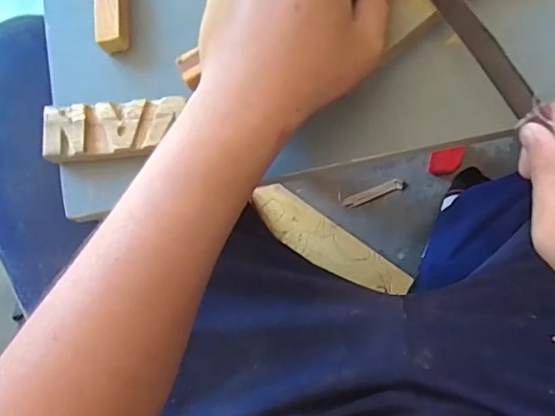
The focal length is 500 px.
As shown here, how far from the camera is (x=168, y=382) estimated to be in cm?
26.0

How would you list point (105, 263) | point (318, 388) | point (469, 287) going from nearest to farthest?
point (105, 263) < point (318, 388) < point (469, 287)

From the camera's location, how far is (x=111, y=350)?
0.225m

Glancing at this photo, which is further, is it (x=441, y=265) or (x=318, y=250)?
(x=318, y=250)

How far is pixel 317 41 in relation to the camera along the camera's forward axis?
0.242m

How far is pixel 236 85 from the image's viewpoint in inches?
9.52

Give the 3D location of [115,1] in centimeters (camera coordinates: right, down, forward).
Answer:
(-10.2, -13.1, 32.7)

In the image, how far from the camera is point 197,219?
23.6cm

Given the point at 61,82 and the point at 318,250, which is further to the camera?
the point at 318,250

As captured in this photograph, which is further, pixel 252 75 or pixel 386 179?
pixel 386 179

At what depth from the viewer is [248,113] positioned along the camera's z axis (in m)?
0.239

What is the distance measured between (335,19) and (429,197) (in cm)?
55.6

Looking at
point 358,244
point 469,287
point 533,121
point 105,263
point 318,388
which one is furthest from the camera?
point 358,244

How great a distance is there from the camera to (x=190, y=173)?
0.236 metres

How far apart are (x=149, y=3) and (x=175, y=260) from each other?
202mm

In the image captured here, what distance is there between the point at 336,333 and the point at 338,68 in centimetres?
18.9

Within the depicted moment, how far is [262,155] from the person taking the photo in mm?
246

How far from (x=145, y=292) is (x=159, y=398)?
0.219ft

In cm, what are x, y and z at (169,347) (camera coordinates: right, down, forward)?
(-5.4, 7.0, 25.0)

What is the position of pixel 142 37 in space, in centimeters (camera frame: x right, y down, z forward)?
(-9.0, -11.4, 34.3)

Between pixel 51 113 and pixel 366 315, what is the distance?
251 mm

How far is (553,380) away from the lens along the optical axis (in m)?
0.328

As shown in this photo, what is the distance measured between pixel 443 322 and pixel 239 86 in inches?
8.95
